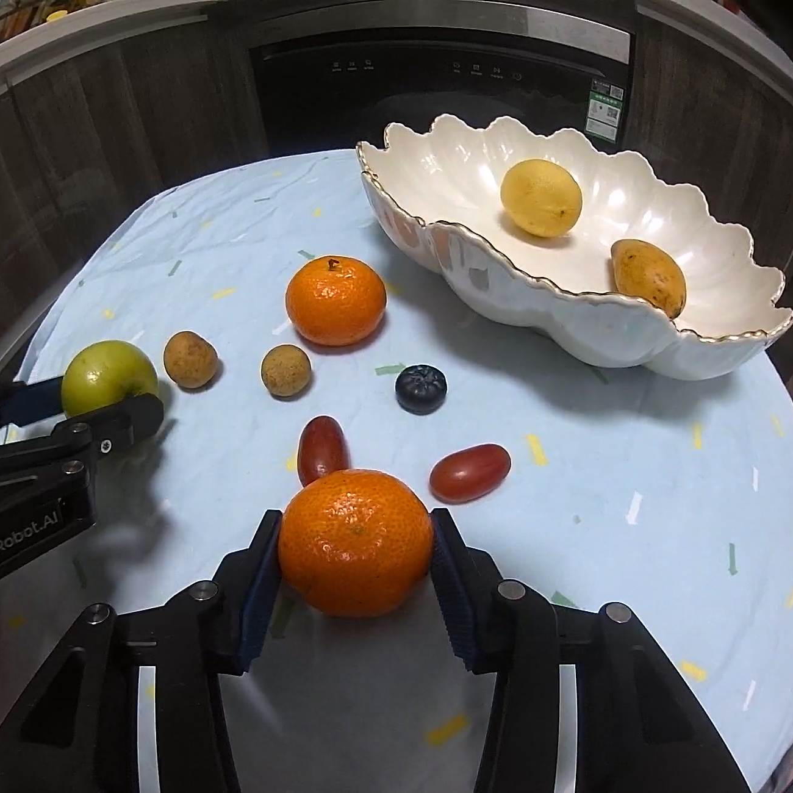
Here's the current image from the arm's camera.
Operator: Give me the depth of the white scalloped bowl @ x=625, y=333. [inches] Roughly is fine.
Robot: 4 inches
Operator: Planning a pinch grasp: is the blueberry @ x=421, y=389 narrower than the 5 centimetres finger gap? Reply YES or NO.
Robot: YES
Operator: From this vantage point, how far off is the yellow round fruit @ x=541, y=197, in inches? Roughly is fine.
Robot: 7 inches
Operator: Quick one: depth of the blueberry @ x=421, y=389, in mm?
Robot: 147 millimetres
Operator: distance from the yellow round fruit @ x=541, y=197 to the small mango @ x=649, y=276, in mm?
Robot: 80 millimetres
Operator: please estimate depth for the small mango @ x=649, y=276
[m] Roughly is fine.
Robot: 0.14 metres
